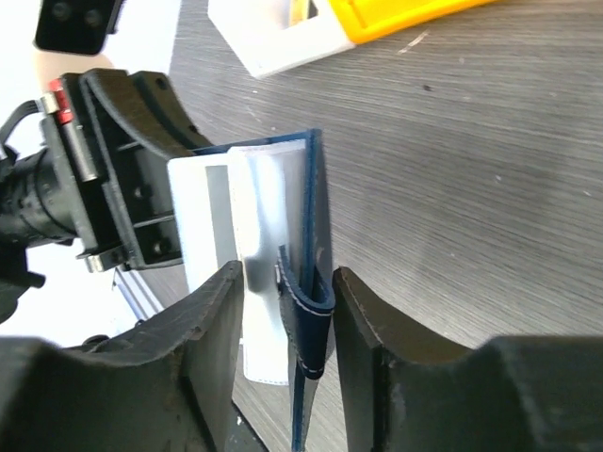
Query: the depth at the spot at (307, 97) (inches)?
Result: About 14.2 in.
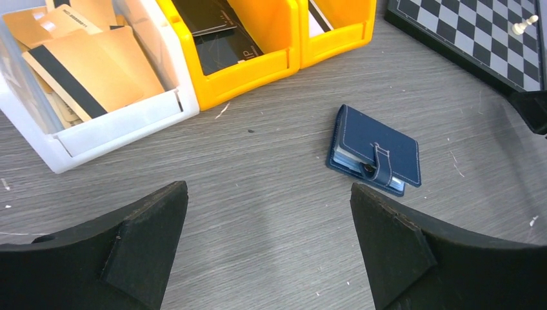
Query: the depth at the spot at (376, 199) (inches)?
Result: About 4.6 in.
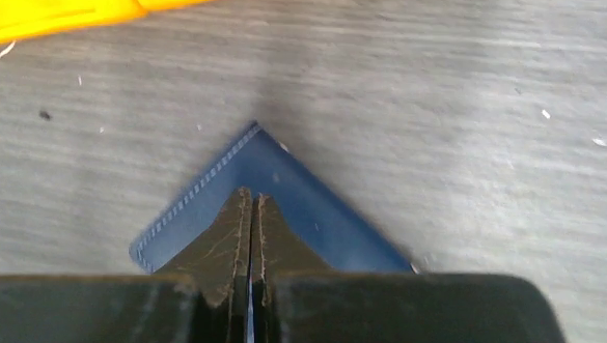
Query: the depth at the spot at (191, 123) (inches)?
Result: About 7.6 in.
